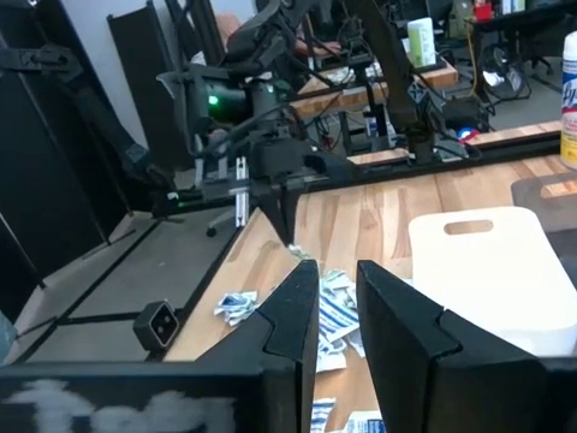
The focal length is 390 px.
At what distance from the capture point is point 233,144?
1.455 ft

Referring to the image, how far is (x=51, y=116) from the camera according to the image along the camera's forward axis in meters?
2.782

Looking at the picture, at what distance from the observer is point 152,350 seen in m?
0.500

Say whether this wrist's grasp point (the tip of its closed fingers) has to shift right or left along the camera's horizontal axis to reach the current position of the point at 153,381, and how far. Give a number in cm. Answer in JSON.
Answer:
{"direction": "left", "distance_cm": 2.8}

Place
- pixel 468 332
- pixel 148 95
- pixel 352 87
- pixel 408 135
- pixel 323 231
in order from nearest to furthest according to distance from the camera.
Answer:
pixel 468 332
pixel 323 231
pixel 408 135
pixel 352 87
pixel 148 95

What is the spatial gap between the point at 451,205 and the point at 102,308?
223.6 centimetres

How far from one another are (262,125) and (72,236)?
2900 mm

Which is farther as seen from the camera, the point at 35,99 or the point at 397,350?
the point at 35,99

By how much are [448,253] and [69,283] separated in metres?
2.899

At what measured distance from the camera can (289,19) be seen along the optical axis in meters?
0.459

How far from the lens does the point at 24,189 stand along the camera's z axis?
8.593 ft

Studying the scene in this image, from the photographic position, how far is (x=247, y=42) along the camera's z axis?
439mm

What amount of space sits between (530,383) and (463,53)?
4416mm

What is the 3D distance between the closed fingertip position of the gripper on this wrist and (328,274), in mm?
452

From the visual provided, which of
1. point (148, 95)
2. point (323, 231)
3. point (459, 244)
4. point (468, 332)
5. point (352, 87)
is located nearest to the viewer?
point (468, 332)

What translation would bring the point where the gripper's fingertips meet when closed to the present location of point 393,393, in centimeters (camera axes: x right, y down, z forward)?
(0.5, 1.8, -2.9)

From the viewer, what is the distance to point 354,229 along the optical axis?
2.162ft

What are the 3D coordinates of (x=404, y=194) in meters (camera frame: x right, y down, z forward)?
(0.217, -0.042, 0.721)

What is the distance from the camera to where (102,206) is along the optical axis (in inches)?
122.47

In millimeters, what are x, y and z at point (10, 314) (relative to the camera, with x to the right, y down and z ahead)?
(-1683, 594, 2448)

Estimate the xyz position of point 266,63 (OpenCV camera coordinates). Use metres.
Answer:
(-0.025, -0.175, 0.449)

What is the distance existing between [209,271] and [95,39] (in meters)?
3.100

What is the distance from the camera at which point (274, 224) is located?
476mm

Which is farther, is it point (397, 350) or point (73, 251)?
point (73, 251)

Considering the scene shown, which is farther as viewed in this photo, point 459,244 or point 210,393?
point 459,244

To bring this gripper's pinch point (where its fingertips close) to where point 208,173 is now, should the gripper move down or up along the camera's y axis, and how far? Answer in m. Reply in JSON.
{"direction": "up", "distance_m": 0.067}

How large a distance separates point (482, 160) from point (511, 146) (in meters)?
0.074
